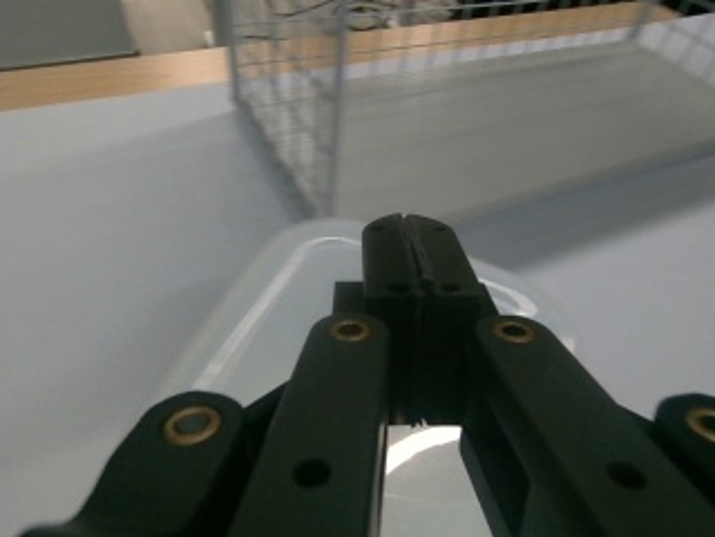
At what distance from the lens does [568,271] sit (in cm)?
26.6

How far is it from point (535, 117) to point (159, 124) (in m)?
0.26

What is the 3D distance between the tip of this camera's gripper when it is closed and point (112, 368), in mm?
152

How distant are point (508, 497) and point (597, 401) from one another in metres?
0.02

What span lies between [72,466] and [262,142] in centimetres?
20.9

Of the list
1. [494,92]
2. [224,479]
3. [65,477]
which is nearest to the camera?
[224,479]

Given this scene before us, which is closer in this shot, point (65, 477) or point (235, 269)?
point (65, 477)

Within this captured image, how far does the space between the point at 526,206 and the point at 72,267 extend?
254 millimetres

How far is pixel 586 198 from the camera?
0.31m

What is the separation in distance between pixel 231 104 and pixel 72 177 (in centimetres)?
11.7

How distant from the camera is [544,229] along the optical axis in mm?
288

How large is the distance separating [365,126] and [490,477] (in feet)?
0.90

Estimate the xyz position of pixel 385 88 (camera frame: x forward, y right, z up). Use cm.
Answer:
(35.3, 2.1, 13.1)

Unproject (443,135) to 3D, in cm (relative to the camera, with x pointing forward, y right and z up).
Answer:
(31.7, 5.7, 8.7)

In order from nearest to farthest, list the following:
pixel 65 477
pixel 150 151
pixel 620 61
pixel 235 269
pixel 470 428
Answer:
pixel 470 428 < pixel 65 477 < pixel 235 269 < pixel 150 151 < pixel 620 61

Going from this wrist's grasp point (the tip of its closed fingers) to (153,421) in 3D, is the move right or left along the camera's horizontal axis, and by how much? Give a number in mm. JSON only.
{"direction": "left", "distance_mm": 39}

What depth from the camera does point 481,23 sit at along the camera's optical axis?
50.0 centimetres

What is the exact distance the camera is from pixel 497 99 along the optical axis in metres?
0.35

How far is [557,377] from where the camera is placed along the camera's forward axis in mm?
67

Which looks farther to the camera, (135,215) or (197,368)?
(135,215)

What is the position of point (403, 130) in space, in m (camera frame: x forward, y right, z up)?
(0.317, 0.030, 0.090)

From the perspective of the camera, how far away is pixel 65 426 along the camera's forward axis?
0.19 metres

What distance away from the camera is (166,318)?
0.22m

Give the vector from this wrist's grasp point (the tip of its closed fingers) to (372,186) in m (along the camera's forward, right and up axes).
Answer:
(0.165, -0.005, 0.048)

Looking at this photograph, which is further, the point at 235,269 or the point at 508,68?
the point at 508,68

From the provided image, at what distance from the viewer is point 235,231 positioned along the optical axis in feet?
0.86

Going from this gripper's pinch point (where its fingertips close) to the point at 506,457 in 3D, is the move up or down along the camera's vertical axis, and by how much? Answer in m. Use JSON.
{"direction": "down", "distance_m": 0.025}
